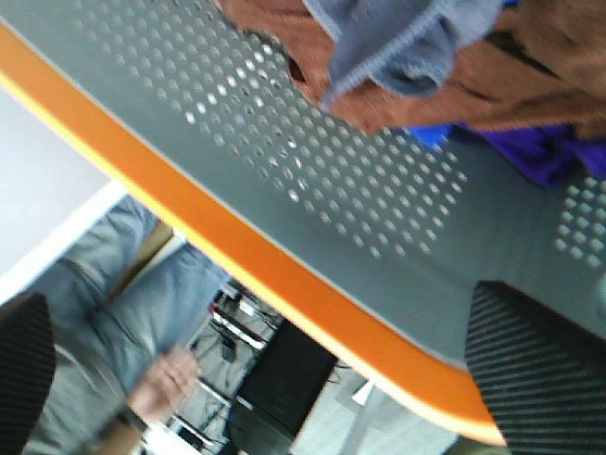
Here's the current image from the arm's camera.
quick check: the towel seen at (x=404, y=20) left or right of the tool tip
Right.
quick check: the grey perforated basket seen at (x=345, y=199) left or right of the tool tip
Right.
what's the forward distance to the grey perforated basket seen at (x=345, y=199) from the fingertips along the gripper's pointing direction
18.1 cm.
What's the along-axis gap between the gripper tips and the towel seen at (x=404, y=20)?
12.6 cm.
